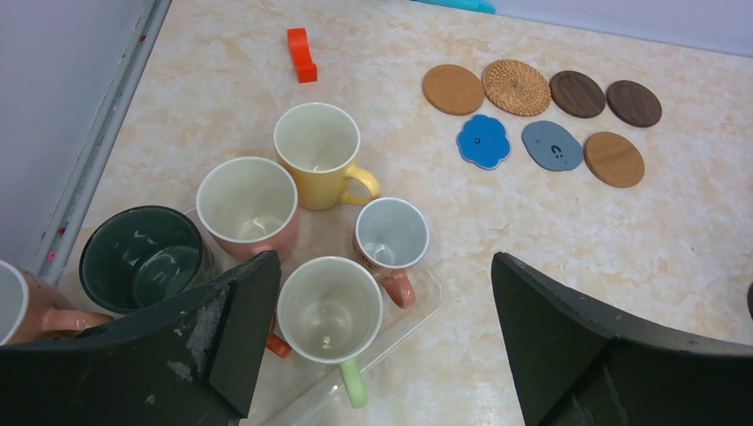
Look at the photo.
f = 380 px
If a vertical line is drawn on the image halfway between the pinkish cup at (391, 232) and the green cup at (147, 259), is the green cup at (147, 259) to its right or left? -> left
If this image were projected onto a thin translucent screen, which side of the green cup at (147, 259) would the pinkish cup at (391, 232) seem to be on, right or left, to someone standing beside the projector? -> right
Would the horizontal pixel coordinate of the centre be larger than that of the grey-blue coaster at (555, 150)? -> no
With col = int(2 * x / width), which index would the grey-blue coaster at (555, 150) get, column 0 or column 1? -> column 1
